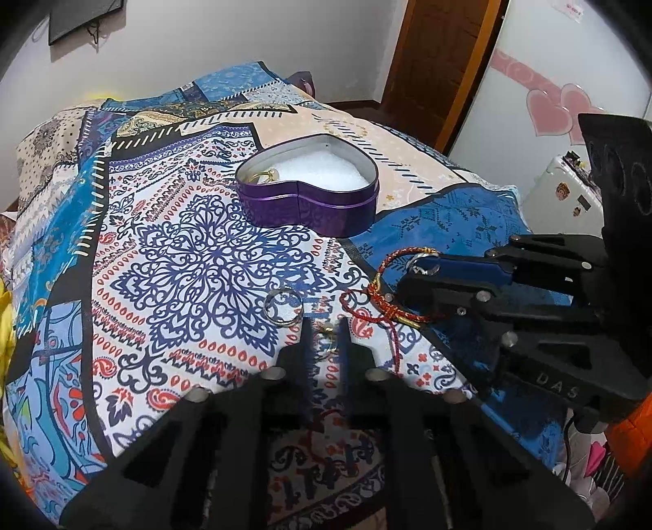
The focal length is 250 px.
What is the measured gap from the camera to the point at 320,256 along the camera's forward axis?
0.514 ft

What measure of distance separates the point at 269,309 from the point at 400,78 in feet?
7.080

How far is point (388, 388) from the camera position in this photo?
7.1 cm

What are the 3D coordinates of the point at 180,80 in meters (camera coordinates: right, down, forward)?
(-0.755, -0.946, 0.871)

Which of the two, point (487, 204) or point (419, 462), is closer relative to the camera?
point (419, 462)

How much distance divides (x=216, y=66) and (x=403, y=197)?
1.409 metres

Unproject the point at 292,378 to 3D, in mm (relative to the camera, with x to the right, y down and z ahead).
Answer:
(-12, 40, 79)

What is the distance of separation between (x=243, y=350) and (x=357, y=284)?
0.074 m

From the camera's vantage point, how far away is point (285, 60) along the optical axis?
1.164m

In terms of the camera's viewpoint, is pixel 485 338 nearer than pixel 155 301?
Yes

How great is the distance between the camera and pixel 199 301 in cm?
12.1

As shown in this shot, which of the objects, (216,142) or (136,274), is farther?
(216,142)

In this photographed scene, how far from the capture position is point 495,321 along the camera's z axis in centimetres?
8.3

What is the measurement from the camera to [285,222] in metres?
0.168

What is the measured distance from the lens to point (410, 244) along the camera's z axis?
16.4 cm

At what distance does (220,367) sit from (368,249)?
0.368 feet

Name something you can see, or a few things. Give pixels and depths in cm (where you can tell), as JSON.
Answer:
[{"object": "silver ring", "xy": [282, 306]}, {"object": "brown door", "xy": [440, 61], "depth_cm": 120.1}, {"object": "purple heart-shaped tin", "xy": [314, 204], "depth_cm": 15.0}, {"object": "bedspread", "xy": [204, 253], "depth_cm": 14.7}, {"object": "small gold ring", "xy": [327, 332]}]

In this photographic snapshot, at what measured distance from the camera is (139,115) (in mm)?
202
